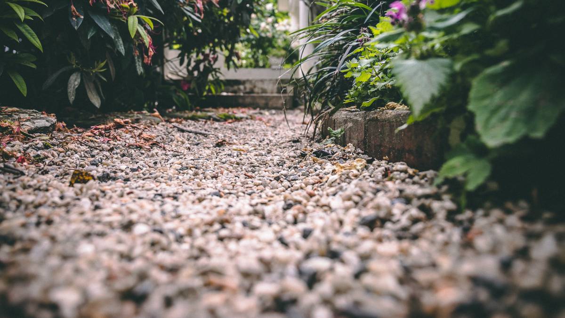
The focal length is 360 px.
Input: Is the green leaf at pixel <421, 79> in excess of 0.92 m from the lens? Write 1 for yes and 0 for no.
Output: 0
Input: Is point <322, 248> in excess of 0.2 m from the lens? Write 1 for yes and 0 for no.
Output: 1
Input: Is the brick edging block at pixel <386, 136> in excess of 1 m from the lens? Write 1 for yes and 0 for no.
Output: 0
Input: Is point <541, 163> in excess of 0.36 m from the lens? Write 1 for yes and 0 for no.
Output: 1
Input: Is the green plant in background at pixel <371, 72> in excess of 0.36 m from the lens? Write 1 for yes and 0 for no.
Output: 1
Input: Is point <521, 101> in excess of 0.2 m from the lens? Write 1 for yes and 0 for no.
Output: 1
